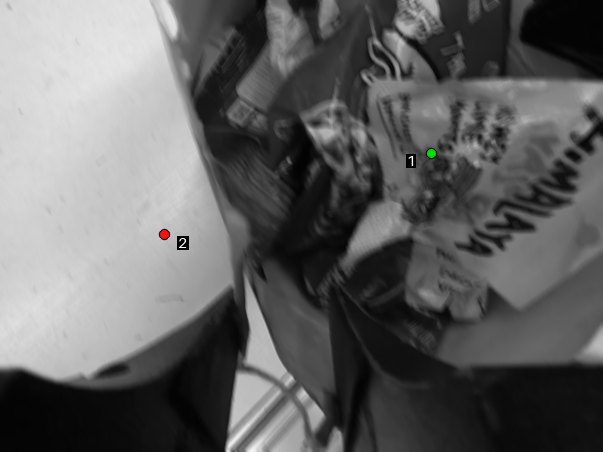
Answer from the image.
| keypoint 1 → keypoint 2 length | 28.4cm |
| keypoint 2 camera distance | 34.8cm |
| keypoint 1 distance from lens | 12.9cm |
